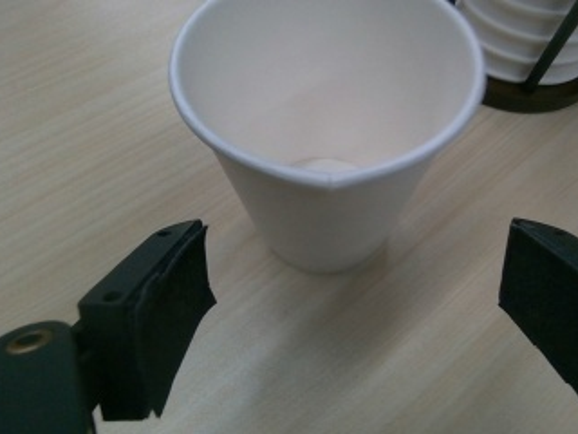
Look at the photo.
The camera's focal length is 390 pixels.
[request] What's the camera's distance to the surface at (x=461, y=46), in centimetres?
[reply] The surface at (x=461, y=46) sits about 11.1 cm away.
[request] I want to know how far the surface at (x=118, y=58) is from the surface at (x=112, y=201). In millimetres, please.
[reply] Roughly 106 mm.
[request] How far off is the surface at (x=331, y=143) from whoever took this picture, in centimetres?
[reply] The surface at (x=331, y=143) sits about 18.3 cm away.
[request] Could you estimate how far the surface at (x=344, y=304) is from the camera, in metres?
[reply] The surface at (x=344, y=304) sits about 0.169 m away.
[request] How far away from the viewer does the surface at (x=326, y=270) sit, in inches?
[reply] Approximately 6.7 in.
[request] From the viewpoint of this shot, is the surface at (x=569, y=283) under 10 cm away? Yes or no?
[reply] Yes
